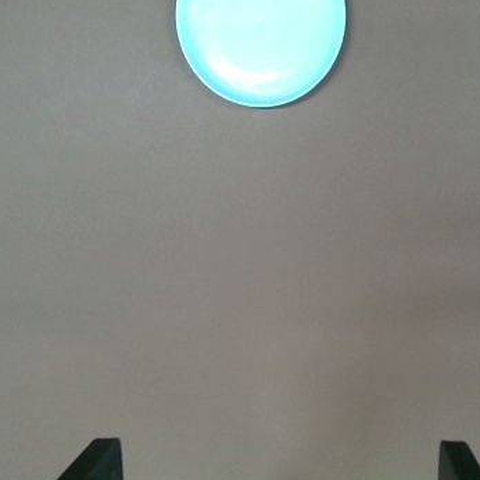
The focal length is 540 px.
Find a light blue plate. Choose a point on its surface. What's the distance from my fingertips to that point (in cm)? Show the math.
Where the fingertips would meet: pixel (280, 471), depth ≈ 16.4 cm
Light blue plate: pixel (261, 4), depth ≈ 58.5 cm
Forward = object depth − fingertip depth = 58.5 − 16.4 = 42.1 cm
Right of the fingertips ≈ -4.7 cm
Down from the fingertips ≈ -35.0 cm
Distance = √(forward² + right² + down²) = √(42.1² + (-4.7)² + (-35.0)²) = 54.9 cm
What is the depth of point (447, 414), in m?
0.701
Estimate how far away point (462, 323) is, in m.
0.670
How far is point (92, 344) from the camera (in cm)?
70.3
